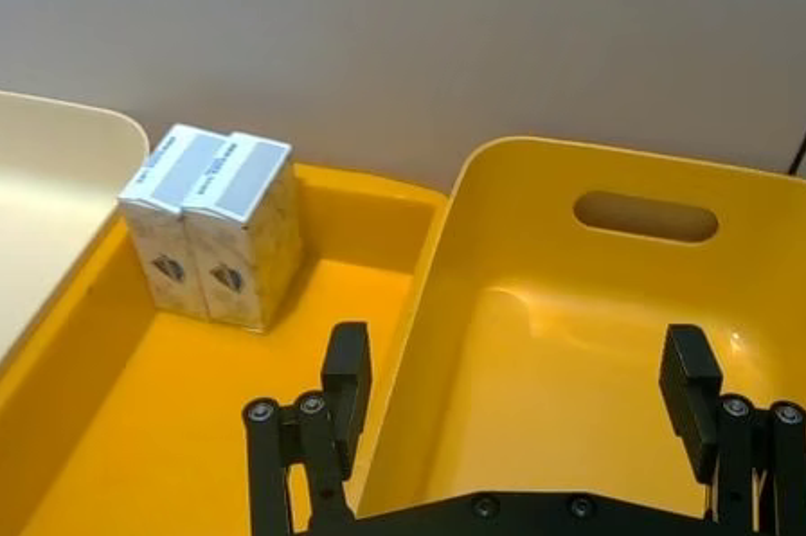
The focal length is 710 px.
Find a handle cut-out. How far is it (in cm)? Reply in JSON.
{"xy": [601, 209], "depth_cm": 40.6}
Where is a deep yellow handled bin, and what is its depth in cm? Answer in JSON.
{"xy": [576, 249], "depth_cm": 42.1}
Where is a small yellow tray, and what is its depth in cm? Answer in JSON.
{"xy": [81, 506], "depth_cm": 34.4}
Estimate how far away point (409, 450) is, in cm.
31.8
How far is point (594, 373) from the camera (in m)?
0.413
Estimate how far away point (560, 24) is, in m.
0.333
